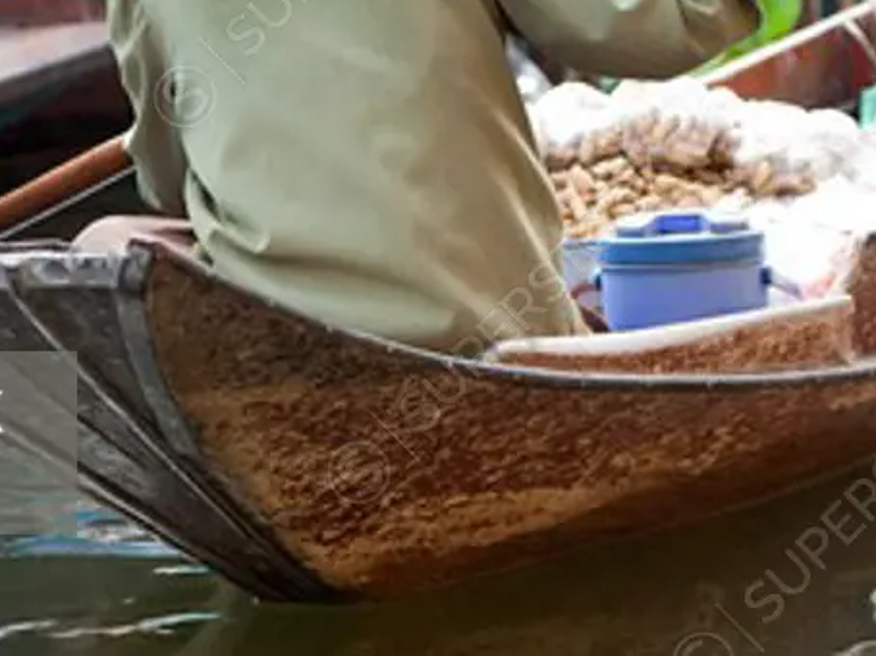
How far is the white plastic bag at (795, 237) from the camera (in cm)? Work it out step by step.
Edge pixels: (792, 198), (827, 295)
True size ≈ 17.1 cm
Size in pixels = √((827 − 792)² + (295 − 198)²) = 103 px
Focal length ≈ 2780 px
Depth = focal length × true size ÷ size in pixels = 2780 × 17.1 ÷ 103 = 461.5 cm
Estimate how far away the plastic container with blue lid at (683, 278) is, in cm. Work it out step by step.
Edge pixels: (596, 279), (764, 254)
True size ≈ 25.0 cm
Size in pixels = √((764 − 596)² + (279 − 254)²) = 170 px
Depth = focal length × true size ÷ size in pixels = 2780 × 25.0 ÷ 170 = 408.8 cm
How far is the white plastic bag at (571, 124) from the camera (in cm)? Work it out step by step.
Edge pixels: (528, 115), (615, 115)
True size ≈ 16.3 cm
Size in pixels = 615 − 528 = 87 px
Depth = focal length × true size ÷ size in pixels = 2780 × 16.3 ÷ 87 = 520.9 cm
